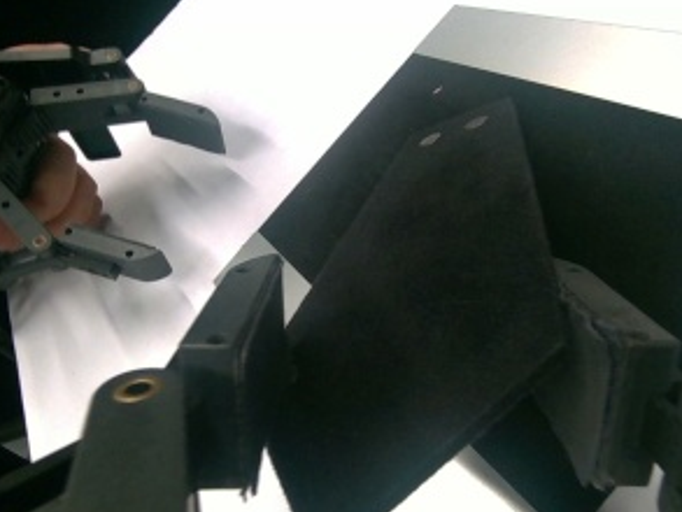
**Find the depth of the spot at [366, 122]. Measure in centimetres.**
21.5 centimetres.

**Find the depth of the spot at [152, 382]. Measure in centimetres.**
6.6 centimetres.

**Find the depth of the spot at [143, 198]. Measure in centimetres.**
30.2 centimetres.

